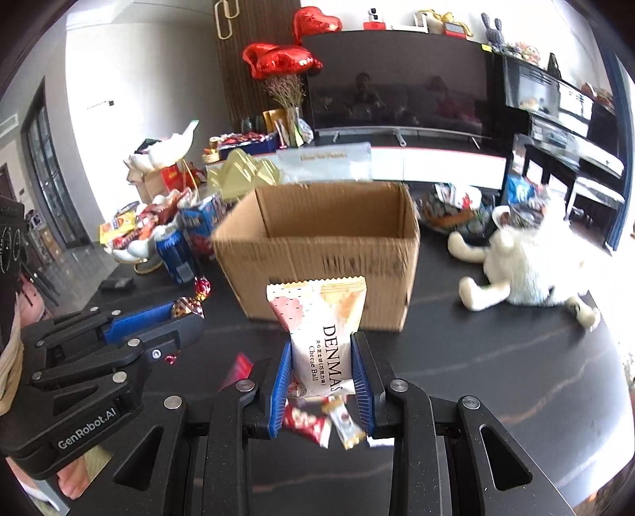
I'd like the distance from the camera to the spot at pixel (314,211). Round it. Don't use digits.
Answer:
Thirty-eight centimetres
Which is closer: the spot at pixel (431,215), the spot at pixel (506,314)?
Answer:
The spot at pixel (506,314)
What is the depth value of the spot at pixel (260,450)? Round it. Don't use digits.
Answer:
Twenty-two centimetres
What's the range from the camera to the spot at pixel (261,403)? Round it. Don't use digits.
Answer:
Seven centimetres
